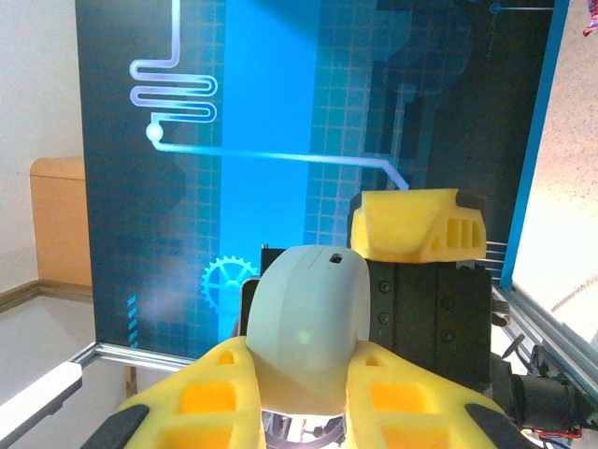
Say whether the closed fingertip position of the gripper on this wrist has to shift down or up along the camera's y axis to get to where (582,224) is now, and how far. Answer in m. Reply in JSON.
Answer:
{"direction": "up", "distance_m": 0.040}

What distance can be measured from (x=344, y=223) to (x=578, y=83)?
445mm

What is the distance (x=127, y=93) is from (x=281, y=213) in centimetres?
43.0

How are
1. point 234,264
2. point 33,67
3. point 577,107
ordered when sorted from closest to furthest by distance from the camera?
1. point 577,107
2. point 234,264
3. point 33,67

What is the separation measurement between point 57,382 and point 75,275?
55.86 inches

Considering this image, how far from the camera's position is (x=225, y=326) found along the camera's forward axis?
875 mm

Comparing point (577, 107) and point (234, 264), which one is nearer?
point (577, 107)

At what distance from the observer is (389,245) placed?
12.2cm

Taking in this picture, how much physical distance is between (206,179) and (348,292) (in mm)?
760

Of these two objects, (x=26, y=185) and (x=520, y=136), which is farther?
(x=26, y=185)

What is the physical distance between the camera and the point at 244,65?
2.454ft

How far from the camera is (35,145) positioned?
1.834 metres

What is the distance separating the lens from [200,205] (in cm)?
82.3

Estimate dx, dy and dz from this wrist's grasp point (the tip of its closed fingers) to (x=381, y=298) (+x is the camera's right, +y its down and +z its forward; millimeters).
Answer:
(39, 1, 91)

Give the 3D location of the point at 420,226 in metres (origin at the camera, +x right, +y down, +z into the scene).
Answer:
(0.041, 0.000, 0.123)

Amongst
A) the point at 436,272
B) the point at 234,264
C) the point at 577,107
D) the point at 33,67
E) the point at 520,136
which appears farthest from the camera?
the point at 33,67

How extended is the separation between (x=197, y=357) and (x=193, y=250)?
0.277 m

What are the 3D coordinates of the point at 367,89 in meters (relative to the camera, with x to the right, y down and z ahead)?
(0.132, -0.273, 0.717)

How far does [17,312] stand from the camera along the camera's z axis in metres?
1.818

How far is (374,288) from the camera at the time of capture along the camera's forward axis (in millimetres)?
185

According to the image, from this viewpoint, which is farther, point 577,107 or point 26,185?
point 26,185

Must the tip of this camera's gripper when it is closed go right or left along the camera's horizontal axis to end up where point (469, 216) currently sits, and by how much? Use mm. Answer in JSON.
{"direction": "right", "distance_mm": 61}

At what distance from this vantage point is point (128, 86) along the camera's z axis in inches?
31.23

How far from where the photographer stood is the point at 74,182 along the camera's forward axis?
1.845 meters

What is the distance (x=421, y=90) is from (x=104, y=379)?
2.898 meters

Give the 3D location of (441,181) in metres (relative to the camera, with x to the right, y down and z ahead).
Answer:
(0.281, -0.092, 0.727)

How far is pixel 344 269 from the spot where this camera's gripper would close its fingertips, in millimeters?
26
